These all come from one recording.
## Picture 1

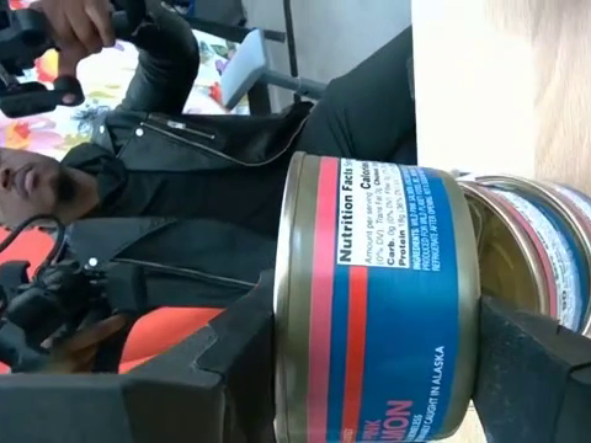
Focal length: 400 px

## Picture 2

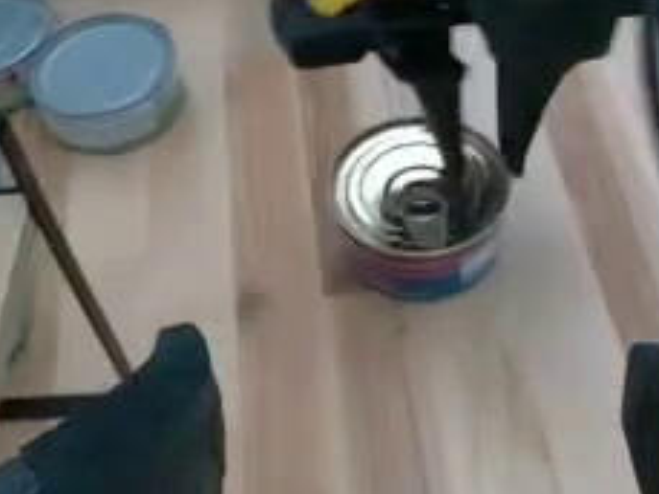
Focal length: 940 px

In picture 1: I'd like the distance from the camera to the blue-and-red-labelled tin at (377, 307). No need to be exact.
8 cm
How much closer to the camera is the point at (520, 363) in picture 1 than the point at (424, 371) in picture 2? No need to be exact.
36 cm
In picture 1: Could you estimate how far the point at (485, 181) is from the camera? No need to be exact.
14 cm
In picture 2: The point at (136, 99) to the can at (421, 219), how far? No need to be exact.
18 cm
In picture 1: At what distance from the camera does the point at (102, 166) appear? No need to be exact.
65 cm
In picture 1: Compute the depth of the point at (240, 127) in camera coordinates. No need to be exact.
66 cm
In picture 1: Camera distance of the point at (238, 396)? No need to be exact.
7 cm
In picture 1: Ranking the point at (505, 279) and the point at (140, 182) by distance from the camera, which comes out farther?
The point at (140, 182)
